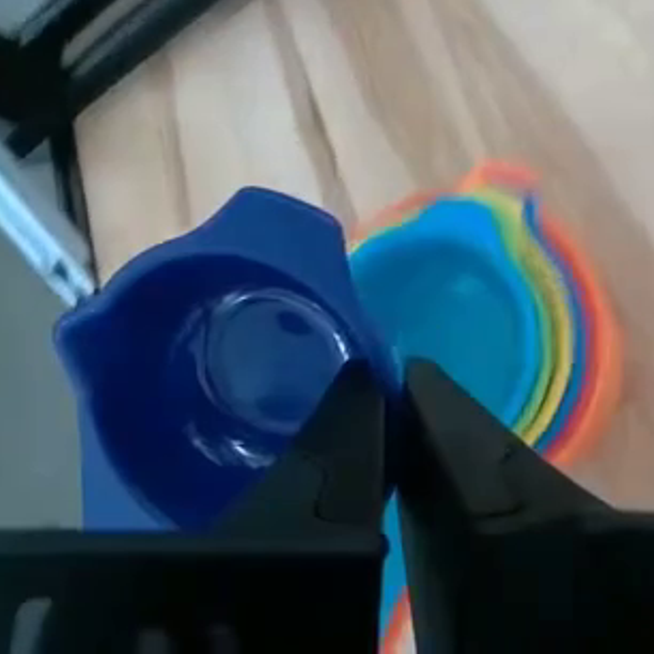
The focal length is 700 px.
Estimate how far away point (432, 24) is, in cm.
27.3
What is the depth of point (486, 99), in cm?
25.3
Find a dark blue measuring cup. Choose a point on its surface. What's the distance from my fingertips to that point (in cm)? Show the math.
Where the fingertips would meet: pixel (377, 394), depth ≈ 10.9 cm
Dark blue measuring cup: pixel (206, 347), depth ≈ 12.3 cm
Ahead = object depth − fingertip depth = 12.3 − 10.9 = 1.4 cm
Right of the fingertips ≈ -2.9 cm
Down from the fingertips ≈ -0.6 cm
Distance = √(ahead² + right² + down²) = √(1.4² + (-2.9)² + (-0.6)²) = 3.3 cm
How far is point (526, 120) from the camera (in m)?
0.243
